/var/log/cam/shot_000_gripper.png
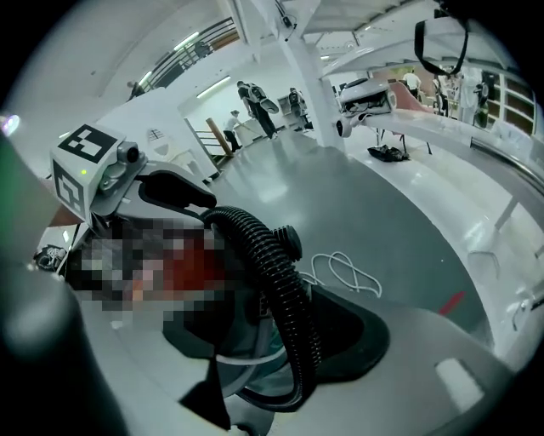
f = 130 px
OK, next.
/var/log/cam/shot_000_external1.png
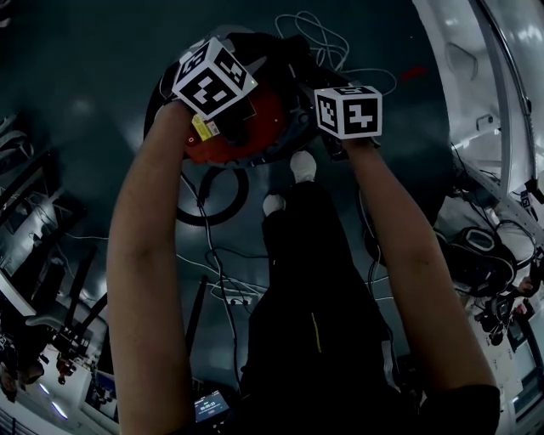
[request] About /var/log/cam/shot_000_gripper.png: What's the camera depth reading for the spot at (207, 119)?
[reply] Approx. 2.77 metres.
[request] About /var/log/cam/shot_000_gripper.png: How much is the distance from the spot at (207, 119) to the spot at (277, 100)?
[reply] Approx. 2.46 metres.
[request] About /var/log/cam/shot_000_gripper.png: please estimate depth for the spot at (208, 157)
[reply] Approx. 2.23 metres.
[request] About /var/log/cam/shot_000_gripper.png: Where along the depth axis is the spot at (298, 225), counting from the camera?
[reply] Approx. 0.68 metres.
